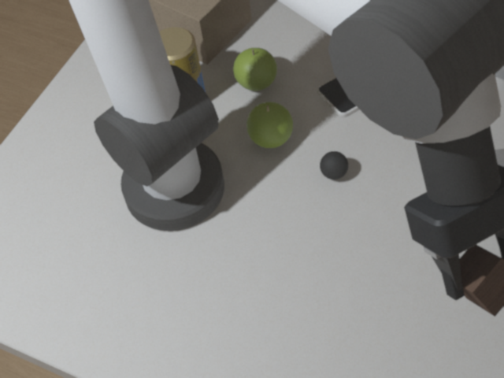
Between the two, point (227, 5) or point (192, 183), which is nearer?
point (192, 183)

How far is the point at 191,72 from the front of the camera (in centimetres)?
122.8

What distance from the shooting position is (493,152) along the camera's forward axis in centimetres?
68.8

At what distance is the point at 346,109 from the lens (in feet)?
4.12

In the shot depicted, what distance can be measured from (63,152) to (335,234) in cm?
42.5

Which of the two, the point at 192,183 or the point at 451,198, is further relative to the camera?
the point at 192,183

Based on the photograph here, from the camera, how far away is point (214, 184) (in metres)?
1.16

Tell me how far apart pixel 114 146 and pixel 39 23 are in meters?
1.47

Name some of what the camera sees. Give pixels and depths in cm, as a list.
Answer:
- cube (483, 279): 73.0 cm

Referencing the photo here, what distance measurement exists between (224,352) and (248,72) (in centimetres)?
42.6

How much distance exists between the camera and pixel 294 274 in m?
1.11

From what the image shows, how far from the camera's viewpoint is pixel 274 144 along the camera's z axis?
1208 mm

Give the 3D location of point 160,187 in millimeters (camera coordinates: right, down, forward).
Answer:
(-121, -2, 1136)

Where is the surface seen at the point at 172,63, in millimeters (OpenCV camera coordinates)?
(-111, -176, 1199)

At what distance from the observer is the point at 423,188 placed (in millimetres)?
1172

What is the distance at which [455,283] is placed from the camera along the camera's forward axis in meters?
0.73

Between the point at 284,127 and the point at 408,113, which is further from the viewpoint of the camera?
the point at 284,127

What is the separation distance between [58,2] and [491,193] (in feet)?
6.56
